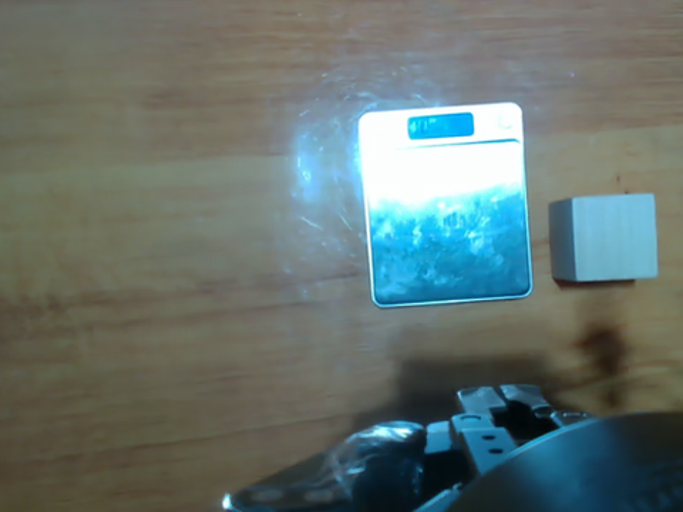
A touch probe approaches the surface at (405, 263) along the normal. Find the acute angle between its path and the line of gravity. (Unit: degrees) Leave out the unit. 2
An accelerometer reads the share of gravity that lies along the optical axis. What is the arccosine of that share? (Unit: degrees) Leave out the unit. 4
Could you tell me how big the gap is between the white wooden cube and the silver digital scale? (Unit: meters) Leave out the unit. 0.013
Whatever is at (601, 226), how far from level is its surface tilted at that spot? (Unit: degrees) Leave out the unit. 1
